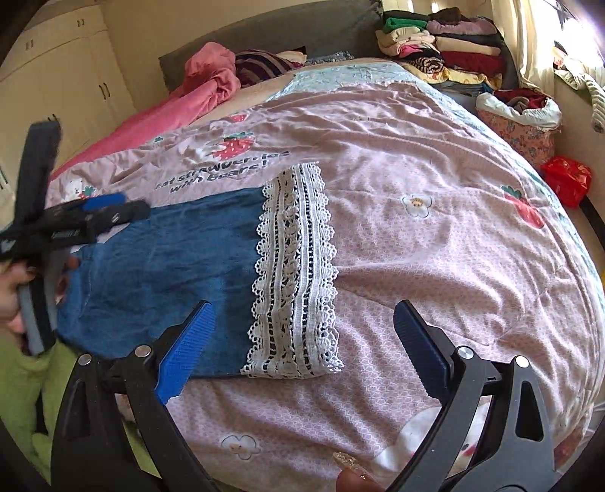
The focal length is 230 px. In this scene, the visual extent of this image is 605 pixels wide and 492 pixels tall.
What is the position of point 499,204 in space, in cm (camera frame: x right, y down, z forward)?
(21.1, -4.0, 18.1)

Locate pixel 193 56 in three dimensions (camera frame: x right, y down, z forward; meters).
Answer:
(-0.605, -1.028, 0.888)

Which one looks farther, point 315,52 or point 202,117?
point 315,52

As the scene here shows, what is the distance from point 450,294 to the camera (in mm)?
143

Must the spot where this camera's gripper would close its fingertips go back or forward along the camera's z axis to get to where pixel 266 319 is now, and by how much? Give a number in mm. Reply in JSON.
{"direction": "forward", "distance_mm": 27}

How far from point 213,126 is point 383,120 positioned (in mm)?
454

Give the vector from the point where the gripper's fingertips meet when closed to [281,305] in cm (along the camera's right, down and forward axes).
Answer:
(-1.6, 0.8, 2.8)

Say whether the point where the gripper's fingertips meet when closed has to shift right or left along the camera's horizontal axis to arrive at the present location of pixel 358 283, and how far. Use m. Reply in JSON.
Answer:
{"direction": "right", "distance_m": 0.041}

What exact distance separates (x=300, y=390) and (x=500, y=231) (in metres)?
0.22

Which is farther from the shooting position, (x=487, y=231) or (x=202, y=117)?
(x=202, y=117)

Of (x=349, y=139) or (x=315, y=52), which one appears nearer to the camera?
(x=349, y=139)

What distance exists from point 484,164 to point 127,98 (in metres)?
3.40

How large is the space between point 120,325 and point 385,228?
293mm

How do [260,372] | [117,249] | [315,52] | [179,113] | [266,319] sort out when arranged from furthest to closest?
1. [315,52]
2. [179,113]
3. [117,249]
4. [266,319]
5. [260,372]

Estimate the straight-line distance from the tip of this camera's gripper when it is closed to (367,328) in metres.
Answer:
0.05

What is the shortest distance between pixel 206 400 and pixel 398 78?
101.0cm

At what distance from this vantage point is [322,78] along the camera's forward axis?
0.83m

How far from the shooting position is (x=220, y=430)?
0.400 feet

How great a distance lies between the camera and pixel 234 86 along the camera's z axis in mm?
956

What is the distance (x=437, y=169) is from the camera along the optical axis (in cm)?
23.7

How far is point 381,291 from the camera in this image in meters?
0.16

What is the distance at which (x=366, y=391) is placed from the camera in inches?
4.66

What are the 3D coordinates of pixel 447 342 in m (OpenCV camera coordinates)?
(0.055, 0.038, 0.070)

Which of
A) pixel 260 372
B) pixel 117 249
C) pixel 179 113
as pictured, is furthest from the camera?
pixel 179 113

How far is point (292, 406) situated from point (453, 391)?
0.374 ft

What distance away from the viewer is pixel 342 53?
1.38m

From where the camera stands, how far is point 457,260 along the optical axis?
0.16m
